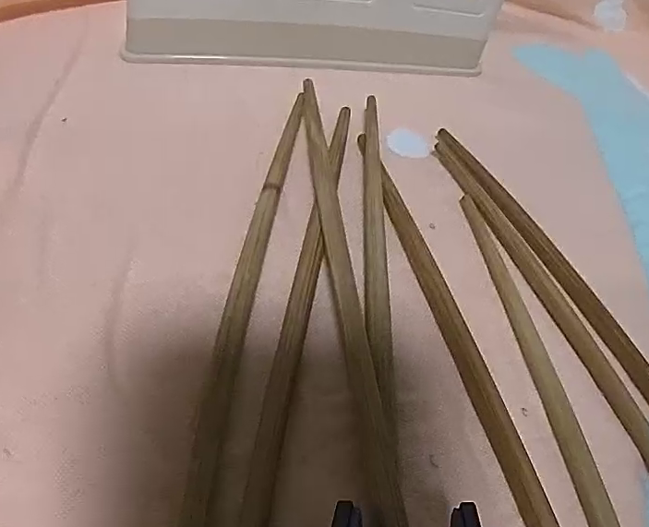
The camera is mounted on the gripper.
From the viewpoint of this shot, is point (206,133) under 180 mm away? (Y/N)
N.

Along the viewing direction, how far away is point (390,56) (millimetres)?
Approximately 281 mm.

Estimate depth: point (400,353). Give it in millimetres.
Approximately 160 mm.

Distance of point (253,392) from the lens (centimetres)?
Approximately 14.5 cm.

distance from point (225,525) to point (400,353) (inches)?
Approximately 2.8 in.

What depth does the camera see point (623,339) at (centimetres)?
Approximately 17.6 cm.

